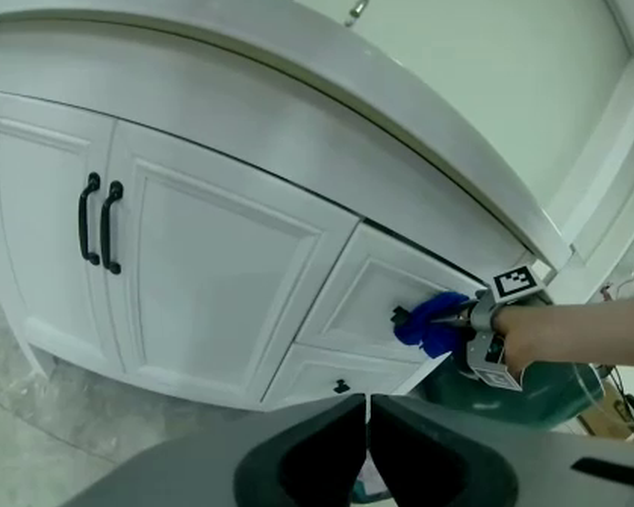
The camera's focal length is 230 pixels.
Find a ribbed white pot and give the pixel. This photo doesn't show any ribbed white pot.
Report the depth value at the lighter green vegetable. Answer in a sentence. I don't see any lighter green vegetable in this image.
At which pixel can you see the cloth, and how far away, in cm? (430, 323), 32.5 centimeters
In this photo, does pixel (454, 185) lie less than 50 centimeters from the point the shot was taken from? Yes
